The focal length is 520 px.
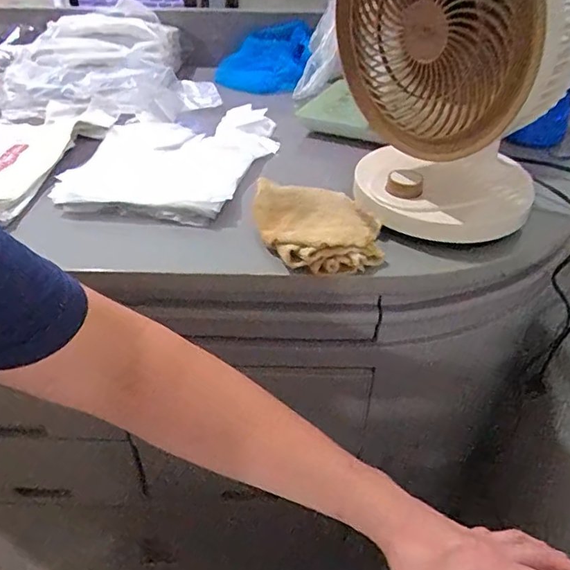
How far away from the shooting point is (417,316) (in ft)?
1.84

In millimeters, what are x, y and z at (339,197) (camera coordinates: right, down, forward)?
(59, -95, 567)

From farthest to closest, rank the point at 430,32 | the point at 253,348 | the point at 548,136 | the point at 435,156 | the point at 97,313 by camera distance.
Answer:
the point at 548,136 → the point at 253,348 → the point at 435,156 → the point at 430,32 → the point at 97,313

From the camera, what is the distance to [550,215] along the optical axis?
2.064ft

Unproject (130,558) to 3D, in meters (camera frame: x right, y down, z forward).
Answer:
(-0.245, 0.433, 0.829)

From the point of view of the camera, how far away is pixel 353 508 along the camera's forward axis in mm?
396

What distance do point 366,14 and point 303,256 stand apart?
0.832ft

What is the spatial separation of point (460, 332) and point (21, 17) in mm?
952

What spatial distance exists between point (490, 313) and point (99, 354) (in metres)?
0.43

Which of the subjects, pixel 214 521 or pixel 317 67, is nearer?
pixel 214 521

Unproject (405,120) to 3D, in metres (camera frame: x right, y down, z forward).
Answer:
(0.124, -0.169, 0.538)

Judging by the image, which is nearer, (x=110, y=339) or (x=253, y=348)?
(x=110, y=339)

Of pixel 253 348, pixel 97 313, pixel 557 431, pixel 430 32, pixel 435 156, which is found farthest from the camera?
pixel 557 431

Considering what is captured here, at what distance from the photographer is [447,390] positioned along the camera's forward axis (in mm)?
658

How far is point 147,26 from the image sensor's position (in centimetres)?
89.0

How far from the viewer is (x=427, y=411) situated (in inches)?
26.09

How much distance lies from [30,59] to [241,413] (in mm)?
693

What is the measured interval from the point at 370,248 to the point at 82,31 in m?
0.70

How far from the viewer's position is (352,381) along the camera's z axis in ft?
1.99

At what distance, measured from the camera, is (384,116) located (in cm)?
55.6

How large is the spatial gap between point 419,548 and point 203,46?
0.91m

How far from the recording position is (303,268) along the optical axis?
508 mm

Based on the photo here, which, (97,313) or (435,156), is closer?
(97,313)
